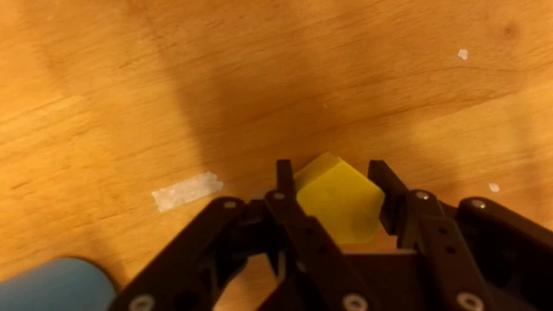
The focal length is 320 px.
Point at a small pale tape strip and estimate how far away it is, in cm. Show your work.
Location: (196, 187)
Endpoints: (156, 202), (217, 180)
Span in pixels = √((217 - 156)² + (202 - 180)²) = 65 px
True span ≈ 3.9 cm
Distance from the camera = focal length × true span / span in pixels = 320 × 3.9 / 65 = 19.2 cm
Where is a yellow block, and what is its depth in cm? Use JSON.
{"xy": [340, 197], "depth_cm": 14.7}
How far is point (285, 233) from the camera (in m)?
0.095
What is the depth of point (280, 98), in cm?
18.1
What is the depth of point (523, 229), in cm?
10.4
